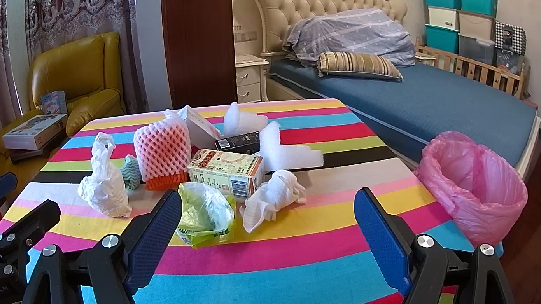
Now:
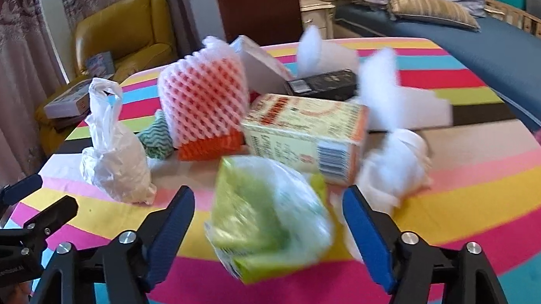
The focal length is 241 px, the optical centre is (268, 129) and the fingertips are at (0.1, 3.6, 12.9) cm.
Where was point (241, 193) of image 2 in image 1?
[189, 202]
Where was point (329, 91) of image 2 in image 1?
[242, 147]
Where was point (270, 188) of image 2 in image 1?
[204, 199]
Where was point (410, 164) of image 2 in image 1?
[282, 189]
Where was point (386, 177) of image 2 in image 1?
[269, 196]
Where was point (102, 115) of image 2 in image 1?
[101, 155]
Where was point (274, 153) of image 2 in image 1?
[206, 184]
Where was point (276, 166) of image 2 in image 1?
[208, 187]
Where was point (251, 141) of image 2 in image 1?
[192, 177]
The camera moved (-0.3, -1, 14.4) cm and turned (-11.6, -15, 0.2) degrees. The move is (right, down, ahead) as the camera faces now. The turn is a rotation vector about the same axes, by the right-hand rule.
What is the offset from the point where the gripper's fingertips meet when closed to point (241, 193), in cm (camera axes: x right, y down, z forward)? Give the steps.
In image 1: (189, 202)
Lens distortion: too large to triangulate
Depth ≈ 14.2 cm
Right of the camera ≈ -1.7 cm
Down from the camera ≈ 3.9 cm
From the fingertips = (right, down, depth) - fingertips = (-1.7, 3.9, 14.2) - (0.1, 3.6, 12.9) = (-1.8, 0.3, 1.3) cm
Would the fingertips close on that exact spot? maybe
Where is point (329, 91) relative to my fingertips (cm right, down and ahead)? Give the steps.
In image 1: (242, 147)
Lens distortion: too large to triangulate
Depth ≈ 24.8 cm
Right of the camera ≈ 6.5 cm
Down from the camera ≈ -4.1 cm
From the fingertips = (right, down, depth) - fingertips = (6.5, -4.1, 24.8) - (0.1, 3.6, 12.9) = (6.4, -7.7, 11.9) cm
Would the fingertips close on that exact spot? no
